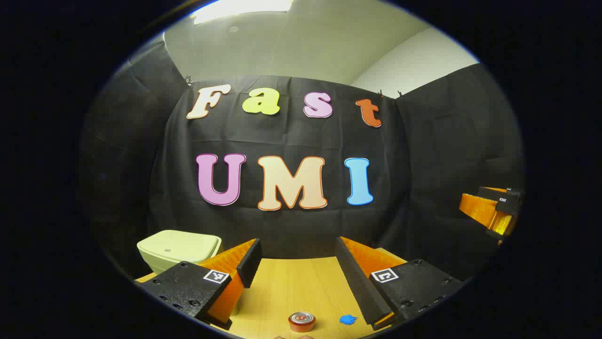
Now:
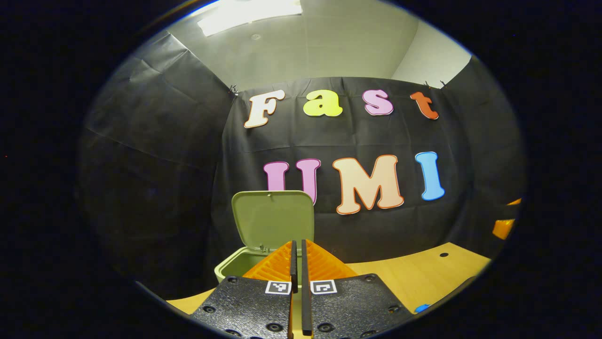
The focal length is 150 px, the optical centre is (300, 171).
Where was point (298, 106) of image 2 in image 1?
[238, 102]
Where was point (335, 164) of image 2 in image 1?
[260, 160]
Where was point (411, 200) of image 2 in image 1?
[336, 203]
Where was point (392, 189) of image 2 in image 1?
[315, 190]
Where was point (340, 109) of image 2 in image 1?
[278, 108]
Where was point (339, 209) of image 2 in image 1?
[260, 205]
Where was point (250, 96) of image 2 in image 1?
[200, 88]
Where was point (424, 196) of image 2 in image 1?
[350, 200]
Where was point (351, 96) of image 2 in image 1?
[292, 97]
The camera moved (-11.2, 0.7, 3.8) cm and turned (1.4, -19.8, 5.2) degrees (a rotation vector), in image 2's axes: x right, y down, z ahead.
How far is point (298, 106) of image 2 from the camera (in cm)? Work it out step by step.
In image 1: (238, 102)
Lens distortion: too large to triangulate
Estimated depth ≈ 79.6 cm
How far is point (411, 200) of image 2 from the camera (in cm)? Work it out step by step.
In image 1: (336, 203)
Lens distortion: too large to triangulate
Estimated depth ≈ 57.0 cm
